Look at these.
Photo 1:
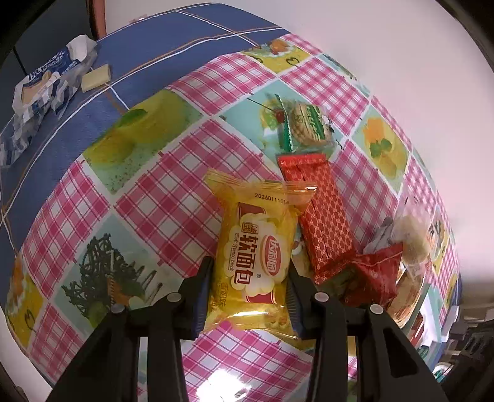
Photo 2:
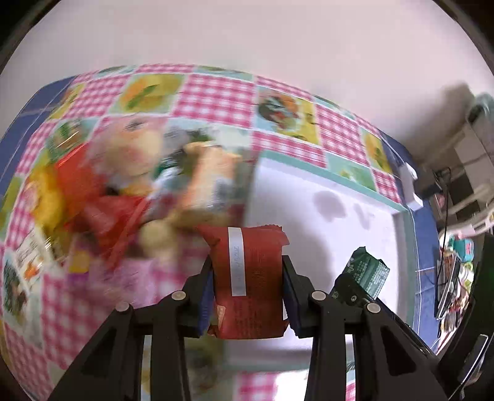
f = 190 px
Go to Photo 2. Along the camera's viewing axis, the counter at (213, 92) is eleven inches out.
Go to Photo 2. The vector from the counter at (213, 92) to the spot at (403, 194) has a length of eighteen inches.
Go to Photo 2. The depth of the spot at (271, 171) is nine inches.
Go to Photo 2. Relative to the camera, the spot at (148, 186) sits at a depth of seven inches.
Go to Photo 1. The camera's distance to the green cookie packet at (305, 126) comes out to seven inches.
